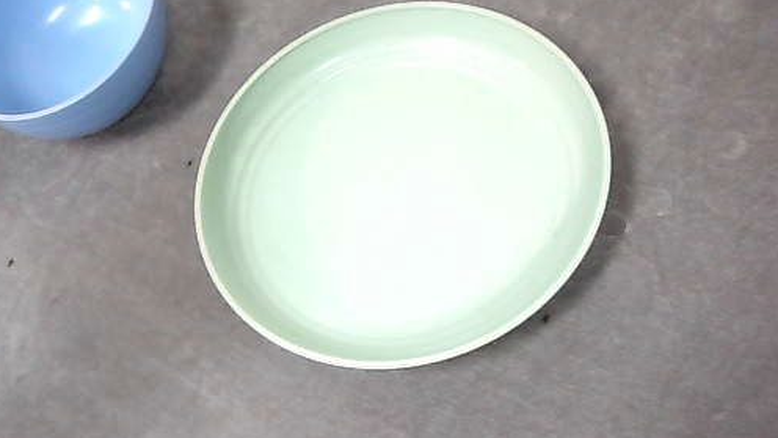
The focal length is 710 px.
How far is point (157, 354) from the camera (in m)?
0.374
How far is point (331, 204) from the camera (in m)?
0.370
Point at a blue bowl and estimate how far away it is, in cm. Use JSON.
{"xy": [55, 41], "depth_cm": 45.9}
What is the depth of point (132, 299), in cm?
38.9
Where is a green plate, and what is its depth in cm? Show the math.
Position in the image: (403, 175)
Opposite edges: (213, 280), (590, 91)
Apparent size = sqrt((590 - 213)^2 + (280 - 91)^2) = 422 px
Physical size: about 19.9 cm
Distance = focal length * physical size / apparent size = 710 * 19.9 / 422 = 33.5 cm
